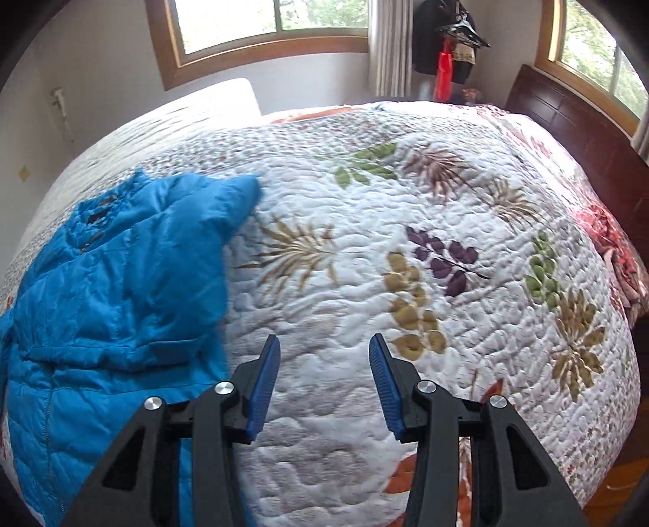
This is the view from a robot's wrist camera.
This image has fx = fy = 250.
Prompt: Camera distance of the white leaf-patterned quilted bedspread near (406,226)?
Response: 244 millimeters

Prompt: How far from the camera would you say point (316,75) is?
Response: 1323 millimeters

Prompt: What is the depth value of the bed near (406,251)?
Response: 219 millimeters

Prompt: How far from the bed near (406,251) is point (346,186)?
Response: 119 millimeters

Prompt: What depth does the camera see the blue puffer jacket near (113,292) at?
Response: 169 millimeters

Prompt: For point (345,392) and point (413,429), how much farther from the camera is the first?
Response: 79 millimeters

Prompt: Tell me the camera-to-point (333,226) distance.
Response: 225 millimeters

